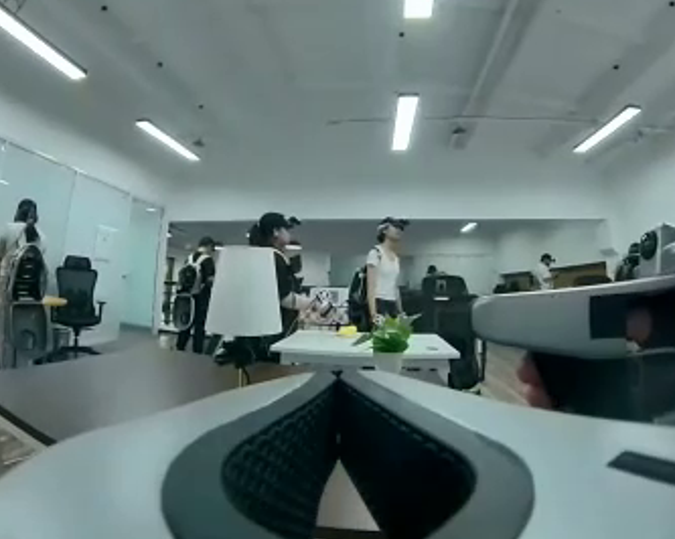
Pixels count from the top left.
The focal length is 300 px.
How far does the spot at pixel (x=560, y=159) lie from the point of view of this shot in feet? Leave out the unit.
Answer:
15.5
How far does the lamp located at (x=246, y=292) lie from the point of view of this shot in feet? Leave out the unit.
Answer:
1.9
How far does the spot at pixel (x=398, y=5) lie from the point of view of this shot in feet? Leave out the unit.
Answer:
7.4
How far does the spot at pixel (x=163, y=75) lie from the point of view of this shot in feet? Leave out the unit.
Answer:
10.6
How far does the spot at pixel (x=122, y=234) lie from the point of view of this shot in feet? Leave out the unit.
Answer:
13.5
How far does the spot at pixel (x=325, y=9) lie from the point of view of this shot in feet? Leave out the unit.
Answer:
7.7
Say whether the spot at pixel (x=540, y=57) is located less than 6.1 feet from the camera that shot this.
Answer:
No
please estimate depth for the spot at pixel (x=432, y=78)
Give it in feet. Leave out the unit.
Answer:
10.9
